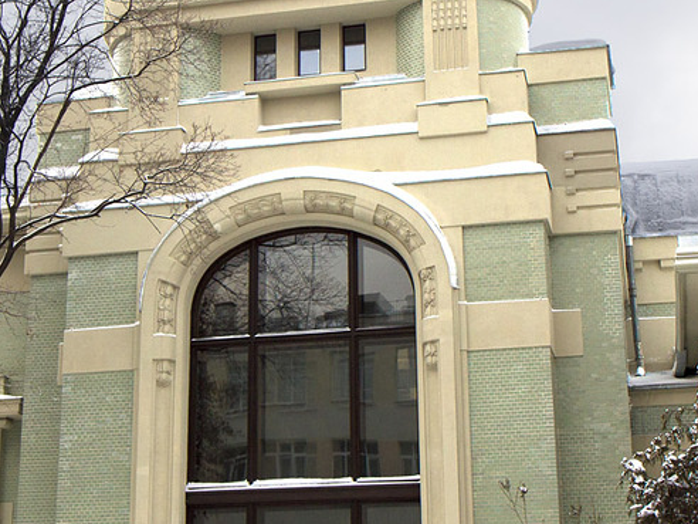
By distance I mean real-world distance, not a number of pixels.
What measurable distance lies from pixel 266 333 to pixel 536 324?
438 centimetres

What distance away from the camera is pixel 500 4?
23.3 m

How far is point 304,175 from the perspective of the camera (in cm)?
2094

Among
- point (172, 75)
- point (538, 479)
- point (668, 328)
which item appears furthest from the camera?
point (668, 328)

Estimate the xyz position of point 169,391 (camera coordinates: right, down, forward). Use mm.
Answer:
(-2865, 2060, 20465)

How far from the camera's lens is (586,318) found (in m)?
21.2

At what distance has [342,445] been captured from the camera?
2012cm

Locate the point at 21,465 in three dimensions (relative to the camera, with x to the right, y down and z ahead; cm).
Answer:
(-567, 352, 2214)

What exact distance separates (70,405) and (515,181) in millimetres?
8126

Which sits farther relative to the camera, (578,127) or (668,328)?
(668,328)

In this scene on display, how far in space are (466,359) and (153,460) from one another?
509cm

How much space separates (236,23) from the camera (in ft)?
77.6

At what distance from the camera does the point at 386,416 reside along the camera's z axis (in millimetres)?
20111

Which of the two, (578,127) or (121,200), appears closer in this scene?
(121,200)

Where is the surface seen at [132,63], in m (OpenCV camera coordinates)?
(-3.71, -3.40, 21.93)

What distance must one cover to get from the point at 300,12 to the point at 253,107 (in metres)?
2.31

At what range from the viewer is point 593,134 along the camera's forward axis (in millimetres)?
22699

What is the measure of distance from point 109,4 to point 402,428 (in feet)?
32.1

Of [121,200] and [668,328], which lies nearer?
[121,200]

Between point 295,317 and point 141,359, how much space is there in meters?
2.58

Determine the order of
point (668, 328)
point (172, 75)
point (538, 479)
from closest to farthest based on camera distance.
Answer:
1. point (538, 479)
2. point (172, 75)
3. point (668, 328)

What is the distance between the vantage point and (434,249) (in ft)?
66.6

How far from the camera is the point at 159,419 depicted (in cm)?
2027
